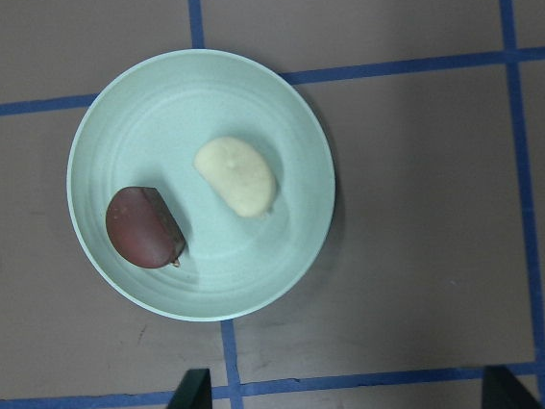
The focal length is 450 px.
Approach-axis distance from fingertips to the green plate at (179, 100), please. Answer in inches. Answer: 7.8 inches.
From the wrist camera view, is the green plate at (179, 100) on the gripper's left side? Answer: Yes.
